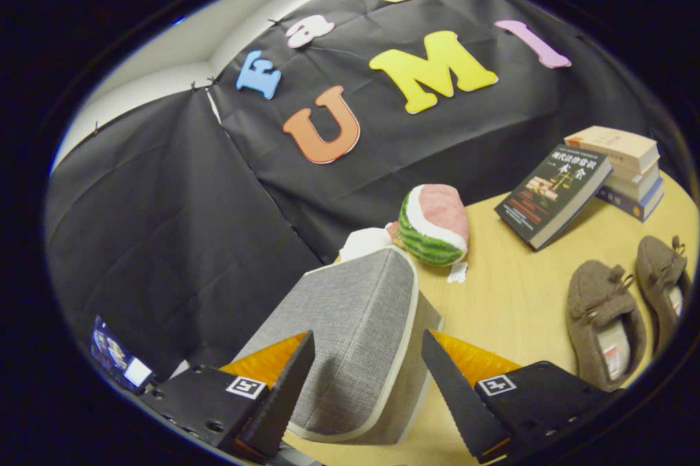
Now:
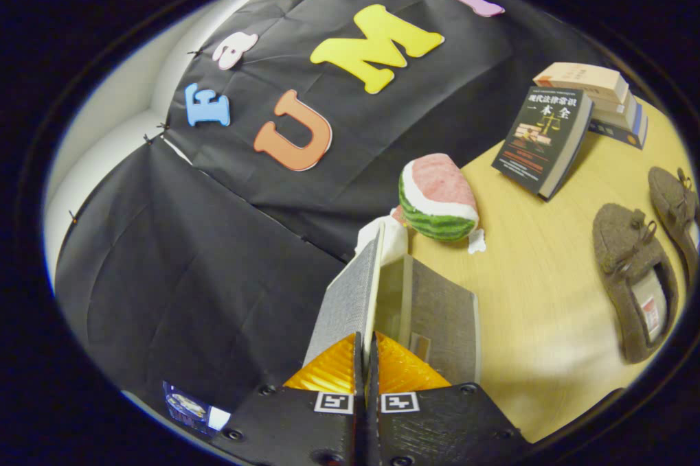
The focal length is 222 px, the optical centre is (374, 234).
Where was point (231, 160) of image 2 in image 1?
[257, 132]
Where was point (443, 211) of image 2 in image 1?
[437, 234]
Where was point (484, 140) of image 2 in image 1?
[495, 184]
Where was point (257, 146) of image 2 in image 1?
[286, 127]
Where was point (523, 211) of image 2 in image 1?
[509, 256]
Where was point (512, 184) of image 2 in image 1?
[507, 231]
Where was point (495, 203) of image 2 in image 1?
[485, 244]
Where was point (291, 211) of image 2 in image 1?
[291, 198]
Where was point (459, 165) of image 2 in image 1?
[463, 202]
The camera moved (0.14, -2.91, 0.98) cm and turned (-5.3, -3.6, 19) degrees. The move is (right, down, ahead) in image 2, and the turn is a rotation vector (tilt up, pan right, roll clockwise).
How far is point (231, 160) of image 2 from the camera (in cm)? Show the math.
In image 1: (257, 132)
Lens distortion: too large to triangulate
Estimated depth ≈ 79.9 cm
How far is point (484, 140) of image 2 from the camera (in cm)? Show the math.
In image 1: (495, 184)
Lens distortion: too large to triangulate
Estimated depth ≈ 59.3 cm
